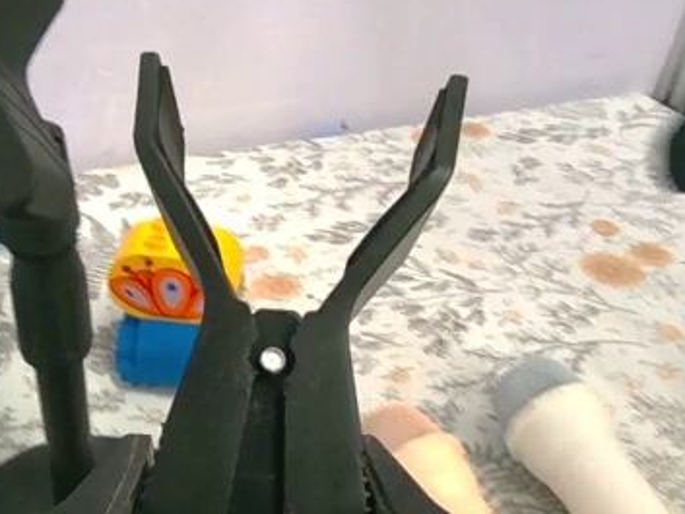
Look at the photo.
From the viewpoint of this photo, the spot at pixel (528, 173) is 67 cm away.
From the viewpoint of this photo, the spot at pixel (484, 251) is 57 cm away.
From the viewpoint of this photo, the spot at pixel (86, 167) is 61 cm away.
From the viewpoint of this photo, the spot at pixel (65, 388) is 27 cm away.
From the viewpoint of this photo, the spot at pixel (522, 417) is 38 cm away.
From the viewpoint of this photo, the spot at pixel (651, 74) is 86 cm away.
